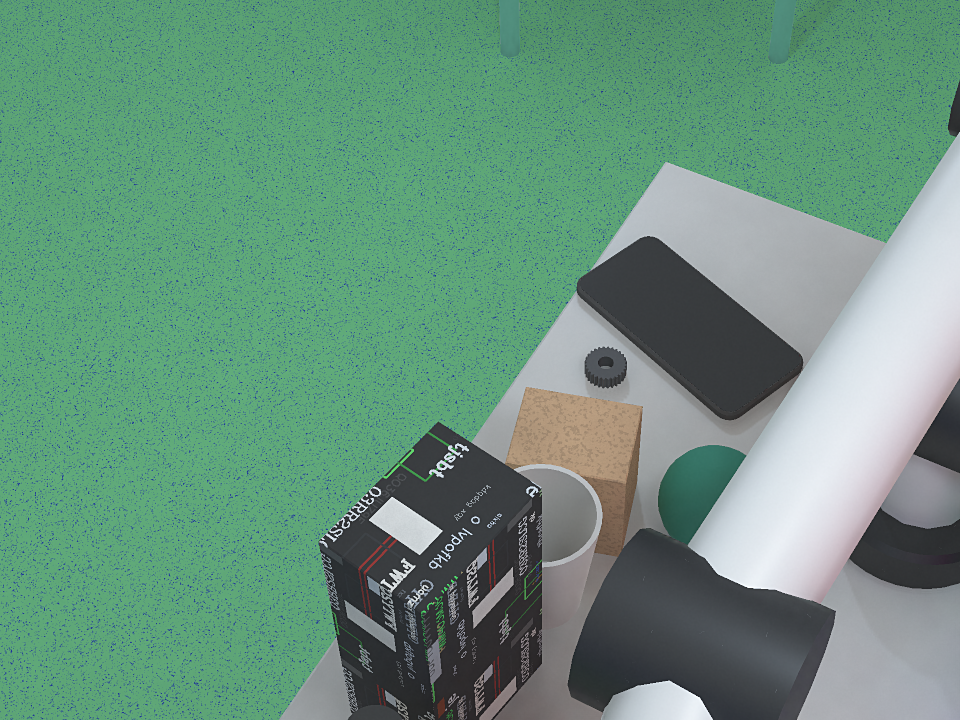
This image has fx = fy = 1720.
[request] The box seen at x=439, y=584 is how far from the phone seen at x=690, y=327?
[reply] 37.9 centimetres
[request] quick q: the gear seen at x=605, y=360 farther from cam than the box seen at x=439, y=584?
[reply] Yes
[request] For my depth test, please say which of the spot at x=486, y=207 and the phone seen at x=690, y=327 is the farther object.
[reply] The spot at x=486, y=207
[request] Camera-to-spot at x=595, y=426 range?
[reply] 100.5 centimetres
